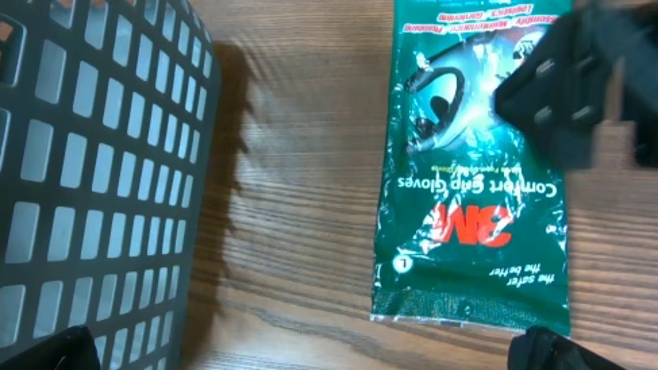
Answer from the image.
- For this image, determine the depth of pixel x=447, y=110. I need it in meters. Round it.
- 0.35 metres
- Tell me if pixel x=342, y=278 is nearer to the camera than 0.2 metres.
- no
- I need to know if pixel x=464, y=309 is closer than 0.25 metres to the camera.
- no
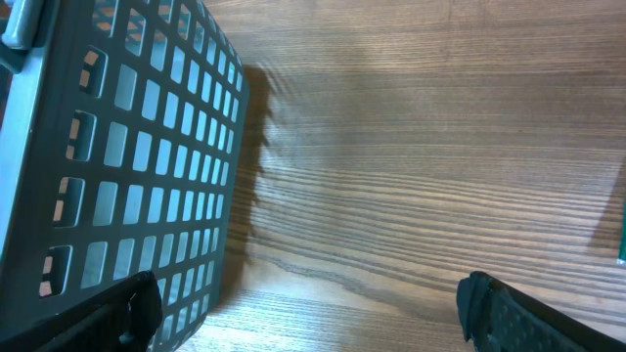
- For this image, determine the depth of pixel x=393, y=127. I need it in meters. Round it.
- 0.37 metres
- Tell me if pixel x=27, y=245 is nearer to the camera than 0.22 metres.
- yes
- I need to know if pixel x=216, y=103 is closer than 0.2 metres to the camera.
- no
